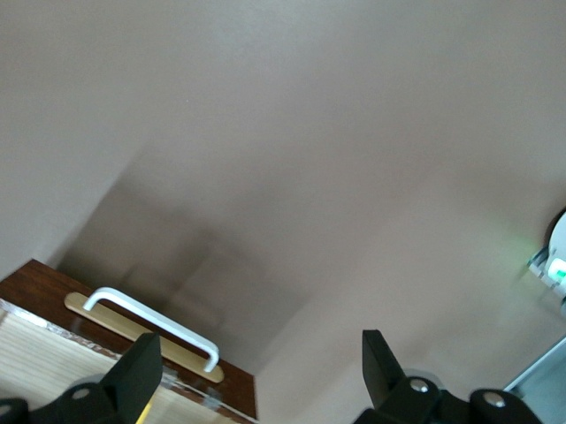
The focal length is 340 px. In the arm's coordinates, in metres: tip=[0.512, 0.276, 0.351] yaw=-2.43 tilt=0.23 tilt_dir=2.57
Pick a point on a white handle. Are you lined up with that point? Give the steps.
White handle: pixel (107, 293)
Spot straight below the gripper: (258, 174)
Error right in the image ≈ -0.168 m
Error up in the image ≈ -0.094 m
Image right, in the arm's axes = (cos(yaw), sin(yaw)) = (cos(-2.43), sin(-2.43)) = (-0.757, -0.653)
Image up, in the arm's axes = (-sin(yaw), cos(yaw)) = (0.653, -0.757)
Move = error right × image right + error up × image up = -0.168 × (-0.757, -0.653) + (-0.094) × (0.653, -0.757) = (0.066, 0.181) m
Target = tip + move = (0.512, 0.276) + (0.066, 0.181) = (0.578, 0.457) m
Distance to move = √(0.066² + 0.181²) = 0.193 m
Lined up (within 0.02 m)? 0.193 ≥ 0.02, so no
